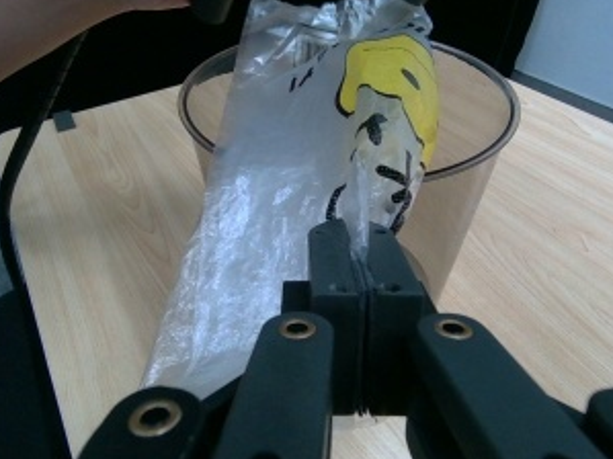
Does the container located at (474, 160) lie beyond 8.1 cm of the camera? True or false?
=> true
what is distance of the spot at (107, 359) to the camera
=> 28.8 cm
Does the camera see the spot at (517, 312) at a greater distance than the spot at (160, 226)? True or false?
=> false
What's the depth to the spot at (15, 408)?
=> 31.8 cm
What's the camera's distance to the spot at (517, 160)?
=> 45.1 cm
